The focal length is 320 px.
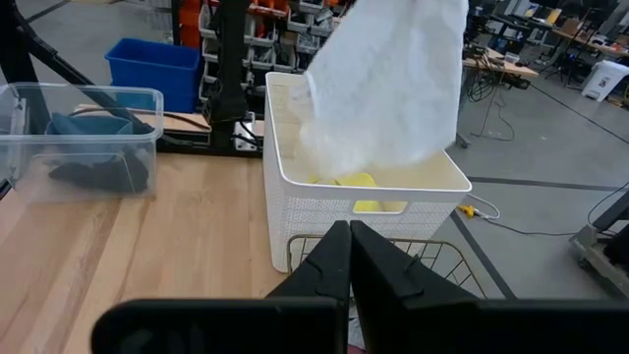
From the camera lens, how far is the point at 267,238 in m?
0.607

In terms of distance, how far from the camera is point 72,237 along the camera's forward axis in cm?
52.1

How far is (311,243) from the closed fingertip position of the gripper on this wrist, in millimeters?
388

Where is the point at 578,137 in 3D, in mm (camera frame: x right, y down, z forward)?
(3429, -556, 4089)

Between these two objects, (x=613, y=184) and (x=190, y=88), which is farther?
(x=613, y=184)

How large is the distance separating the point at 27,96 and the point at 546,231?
9.400ft

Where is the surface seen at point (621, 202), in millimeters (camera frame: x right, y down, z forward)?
(2144, 156, 2199)

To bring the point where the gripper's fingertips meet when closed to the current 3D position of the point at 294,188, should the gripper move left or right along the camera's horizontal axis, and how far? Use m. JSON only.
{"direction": "left", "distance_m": 0.038}

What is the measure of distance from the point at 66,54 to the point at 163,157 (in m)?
2.949

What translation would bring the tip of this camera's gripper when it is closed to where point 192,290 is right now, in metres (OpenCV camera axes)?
(-0.204, 0.155, 0.384)

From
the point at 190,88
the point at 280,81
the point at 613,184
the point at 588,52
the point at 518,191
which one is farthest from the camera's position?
the point at 588,52

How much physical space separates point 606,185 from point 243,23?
3.980 metres

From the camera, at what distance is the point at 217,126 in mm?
743

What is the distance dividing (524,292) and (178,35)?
301.5cm

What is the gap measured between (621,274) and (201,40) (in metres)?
3.080

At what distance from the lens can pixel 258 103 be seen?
95.26 inches

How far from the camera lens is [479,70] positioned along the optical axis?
2673mm

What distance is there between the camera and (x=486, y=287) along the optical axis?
175.3 cm

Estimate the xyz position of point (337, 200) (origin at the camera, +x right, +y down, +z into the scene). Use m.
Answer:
(0.030, 0.028, 0.434)

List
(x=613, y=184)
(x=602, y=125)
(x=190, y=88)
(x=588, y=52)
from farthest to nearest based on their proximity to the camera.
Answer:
(x=588, y=52) → (x=602, y=125) → (x=613, y=184) → (x=190, y=88)

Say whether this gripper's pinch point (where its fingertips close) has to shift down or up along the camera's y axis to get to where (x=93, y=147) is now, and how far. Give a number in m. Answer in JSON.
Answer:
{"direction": "up", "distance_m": 0.072}

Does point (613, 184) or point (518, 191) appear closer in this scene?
point (518, 191)

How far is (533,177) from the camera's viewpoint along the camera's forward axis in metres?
2.947

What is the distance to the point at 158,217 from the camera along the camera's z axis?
1.944 feet

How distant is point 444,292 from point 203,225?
593 mm

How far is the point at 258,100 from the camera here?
242.1cm

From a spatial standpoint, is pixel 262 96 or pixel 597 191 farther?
pixel 597 191
